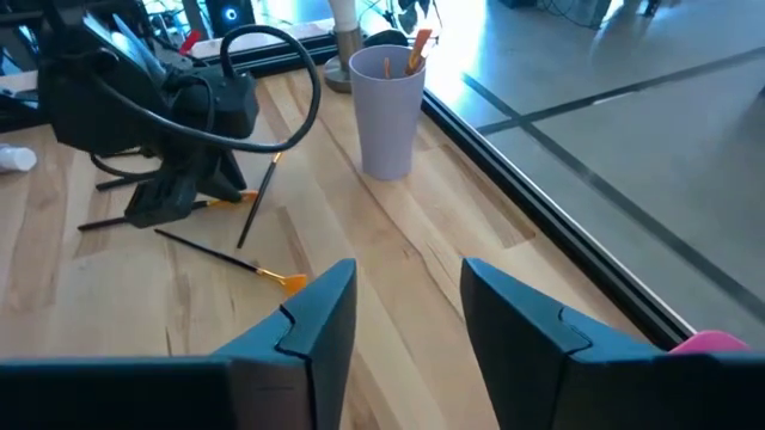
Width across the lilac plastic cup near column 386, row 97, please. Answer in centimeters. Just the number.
6.6
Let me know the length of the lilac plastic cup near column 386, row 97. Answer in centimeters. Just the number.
14.4
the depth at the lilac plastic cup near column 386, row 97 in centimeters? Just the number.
36.9
